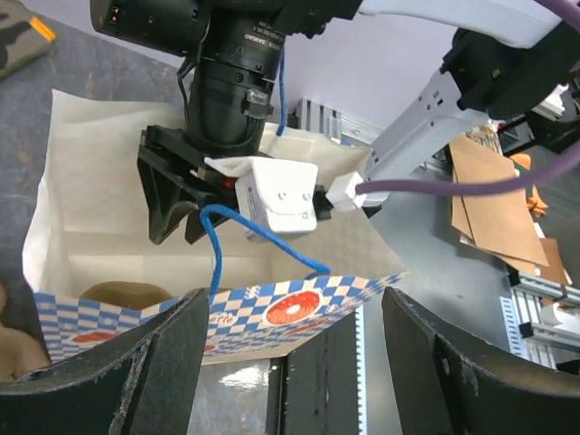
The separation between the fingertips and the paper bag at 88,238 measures 39 cm.
